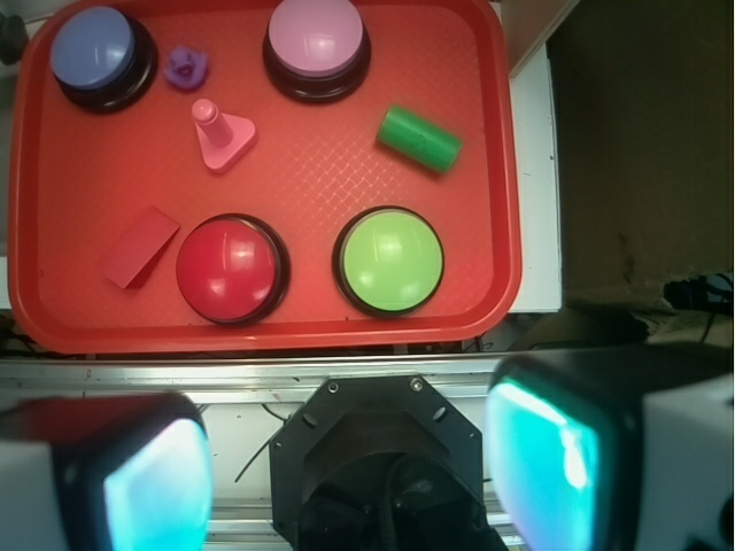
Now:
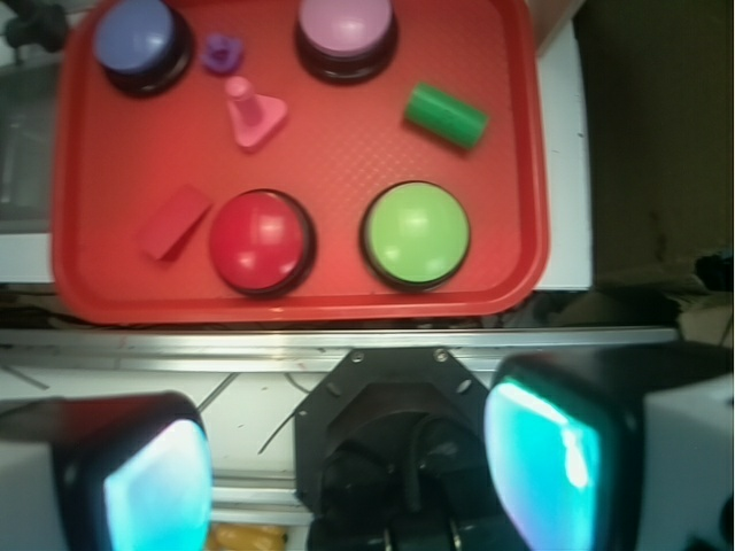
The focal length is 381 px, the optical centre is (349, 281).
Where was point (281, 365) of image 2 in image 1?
[255, 396]
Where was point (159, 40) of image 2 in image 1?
[119, 53]
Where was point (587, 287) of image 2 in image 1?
[558, 309]
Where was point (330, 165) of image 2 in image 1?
[302, 188]
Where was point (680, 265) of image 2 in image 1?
[648, 288]
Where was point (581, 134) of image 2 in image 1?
[553, 157]
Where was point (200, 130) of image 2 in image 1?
[165, 149]
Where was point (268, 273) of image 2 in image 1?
[239, 301]
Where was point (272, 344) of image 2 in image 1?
[246, 375]
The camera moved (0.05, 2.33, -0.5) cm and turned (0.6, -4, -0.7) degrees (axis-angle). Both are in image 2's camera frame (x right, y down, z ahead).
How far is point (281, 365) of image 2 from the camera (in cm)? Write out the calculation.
Same point in image 1: (255, 396)
Lens distortion: small
Without the rotation = (255, 396) rotated by (-0.6, 4, 0.7) degrees = (281, 398)
Disparity in y = 398 - 365 = 33 px
Pixels from centre = 398 - 281 = 117 px
Depth = (focal length · move down - pixels from centre · move ahead) / disparity = (381 · 2.33 - 117 · (-0.5)) / 33 = (887.73 - (-58.5)) / 33 = 946.23 / 33 = 28.7 cm
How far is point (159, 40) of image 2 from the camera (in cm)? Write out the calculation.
Same point in image 1: (119, 53)
Lens distortion: too large to triangulate
Depth ≈ 29.5 cm
